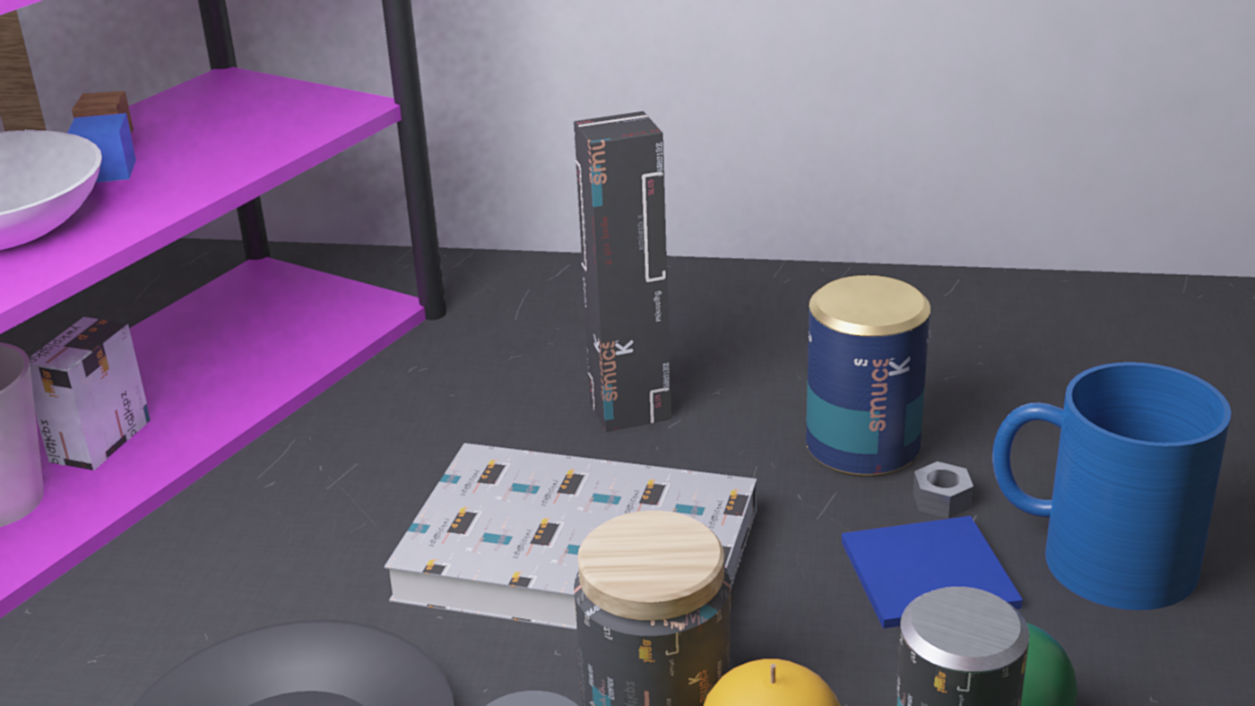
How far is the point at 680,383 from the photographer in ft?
3.475

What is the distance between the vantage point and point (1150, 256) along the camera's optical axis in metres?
1.215

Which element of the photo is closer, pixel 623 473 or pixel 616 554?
pixel 616 554

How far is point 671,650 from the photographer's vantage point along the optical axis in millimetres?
715

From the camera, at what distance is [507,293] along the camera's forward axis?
118.9 centimetres

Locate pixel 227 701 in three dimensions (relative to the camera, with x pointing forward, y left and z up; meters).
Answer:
(0.786, 0.210, -0.183)

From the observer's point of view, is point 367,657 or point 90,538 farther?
point 90,538

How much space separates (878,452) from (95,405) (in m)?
0.502

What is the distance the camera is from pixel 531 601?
2.744 feet

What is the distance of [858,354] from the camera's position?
904 mm

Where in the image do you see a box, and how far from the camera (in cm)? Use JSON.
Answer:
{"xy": [88, 392], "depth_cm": 95.5}

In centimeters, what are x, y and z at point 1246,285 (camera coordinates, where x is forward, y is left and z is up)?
(115.3, -47.7, 5.2)

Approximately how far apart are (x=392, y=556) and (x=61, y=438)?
262 millimetres

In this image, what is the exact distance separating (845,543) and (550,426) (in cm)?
23.3

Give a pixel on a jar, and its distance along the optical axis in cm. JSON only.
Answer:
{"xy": [652, 611], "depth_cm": 70.6}

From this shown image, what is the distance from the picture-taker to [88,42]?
126.9 cm

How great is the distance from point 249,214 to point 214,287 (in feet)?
0.219

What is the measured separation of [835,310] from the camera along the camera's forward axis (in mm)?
916

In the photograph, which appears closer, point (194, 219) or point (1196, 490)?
point (1196, 490)
